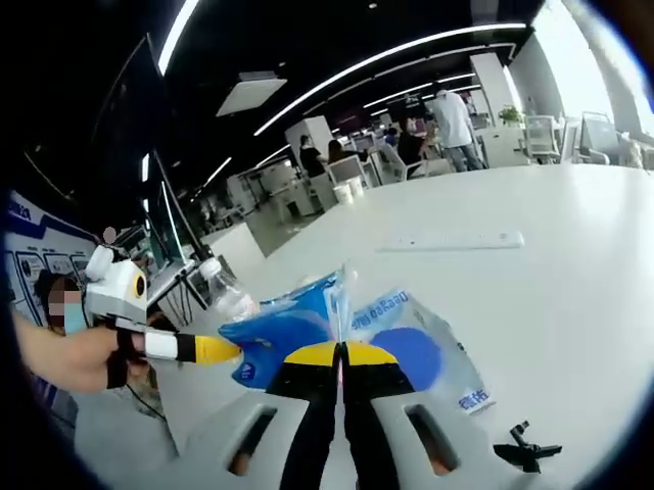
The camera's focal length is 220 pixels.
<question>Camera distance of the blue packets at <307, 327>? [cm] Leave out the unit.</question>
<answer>14.2</answer>
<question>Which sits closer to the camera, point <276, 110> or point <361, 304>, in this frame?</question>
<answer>point <361, 304></answer>
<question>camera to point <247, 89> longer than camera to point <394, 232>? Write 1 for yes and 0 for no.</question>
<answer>1</answer>
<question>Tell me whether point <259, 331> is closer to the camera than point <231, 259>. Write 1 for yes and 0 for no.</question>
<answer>1</answer>
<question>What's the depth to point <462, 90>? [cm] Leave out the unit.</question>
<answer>348.7</answer>
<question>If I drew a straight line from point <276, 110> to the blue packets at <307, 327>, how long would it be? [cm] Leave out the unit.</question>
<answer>503.5</answer>
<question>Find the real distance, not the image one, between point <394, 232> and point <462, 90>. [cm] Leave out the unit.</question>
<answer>555.3</answer>
